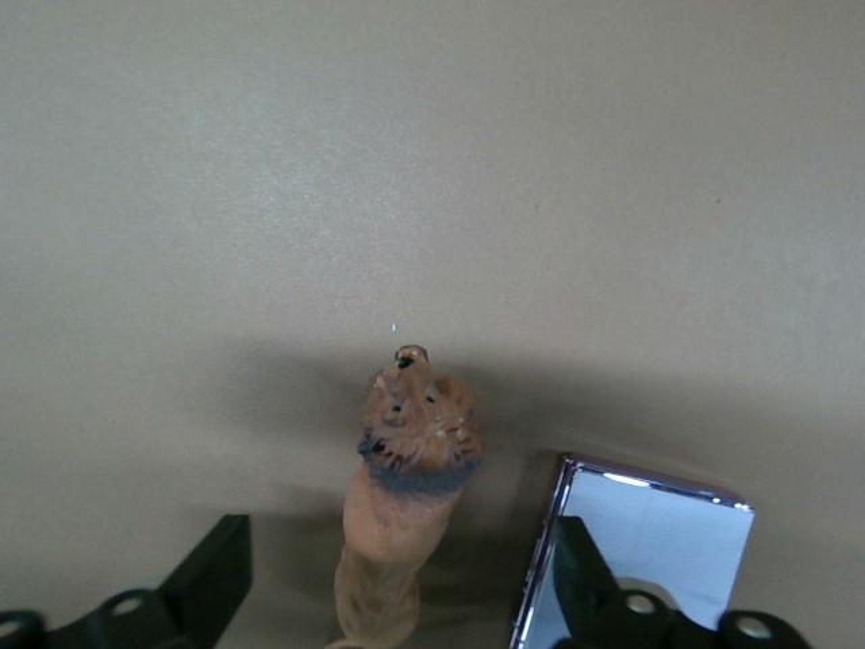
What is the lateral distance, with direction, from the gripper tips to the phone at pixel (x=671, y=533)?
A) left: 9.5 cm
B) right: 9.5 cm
B

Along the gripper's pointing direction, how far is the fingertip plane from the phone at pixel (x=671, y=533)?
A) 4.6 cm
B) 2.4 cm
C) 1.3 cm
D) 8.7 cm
B

